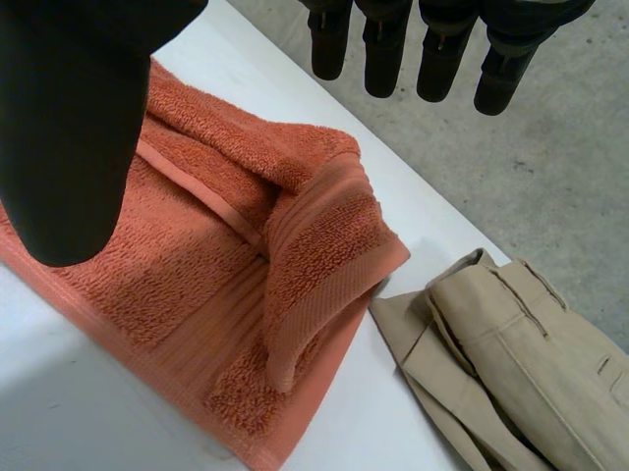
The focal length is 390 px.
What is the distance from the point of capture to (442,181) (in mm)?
603

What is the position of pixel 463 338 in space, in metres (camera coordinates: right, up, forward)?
(0.085, -0.059, 0.215)

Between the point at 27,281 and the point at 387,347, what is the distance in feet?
0.622

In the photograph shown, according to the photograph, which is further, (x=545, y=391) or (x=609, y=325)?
(x=609, y=325)

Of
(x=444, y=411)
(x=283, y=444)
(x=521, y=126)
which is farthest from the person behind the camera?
(x=521, y=126)

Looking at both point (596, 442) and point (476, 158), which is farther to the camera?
point (476, 158)

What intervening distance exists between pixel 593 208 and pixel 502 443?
1.510ft

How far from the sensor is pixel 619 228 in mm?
520

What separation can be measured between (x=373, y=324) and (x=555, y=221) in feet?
1.447

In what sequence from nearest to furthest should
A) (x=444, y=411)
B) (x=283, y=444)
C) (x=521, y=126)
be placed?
(x=283, y=444)
(x=444, y=411)
(x=521, y=126)

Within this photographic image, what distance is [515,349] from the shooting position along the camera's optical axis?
20.0cm

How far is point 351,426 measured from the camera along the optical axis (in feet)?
0.628

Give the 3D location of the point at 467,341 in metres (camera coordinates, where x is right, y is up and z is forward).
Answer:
(0.086, -0.061, 0.213)

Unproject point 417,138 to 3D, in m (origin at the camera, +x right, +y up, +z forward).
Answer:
(0.165, 0.146, 0.603)

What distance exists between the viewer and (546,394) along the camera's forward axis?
18.9cm

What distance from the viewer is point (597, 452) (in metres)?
0.175

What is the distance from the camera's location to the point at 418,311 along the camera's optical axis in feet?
0.837

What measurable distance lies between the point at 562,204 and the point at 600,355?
12.29 inches

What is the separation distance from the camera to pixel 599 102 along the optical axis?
489 millimetres

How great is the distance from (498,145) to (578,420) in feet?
1.489

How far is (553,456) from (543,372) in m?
0.040

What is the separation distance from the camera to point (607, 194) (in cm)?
51.5

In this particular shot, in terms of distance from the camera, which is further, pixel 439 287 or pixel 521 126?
pixel 521 126
